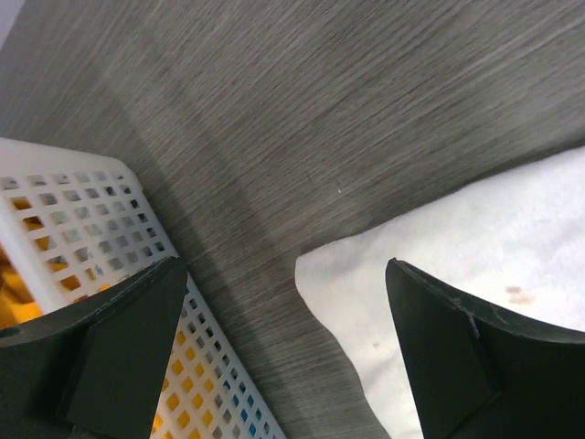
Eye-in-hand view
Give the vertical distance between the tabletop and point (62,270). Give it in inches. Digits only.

4

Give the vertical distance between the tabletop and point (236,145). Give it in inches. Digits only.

0

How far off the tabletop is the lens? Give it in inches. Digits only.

7

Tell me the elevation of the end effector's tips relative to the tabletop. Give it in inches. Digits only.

2

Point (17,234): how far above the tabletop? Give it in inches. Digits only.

4

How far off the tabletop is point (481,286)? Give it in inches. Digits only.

0

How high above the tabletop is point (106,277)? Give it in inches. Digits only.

3

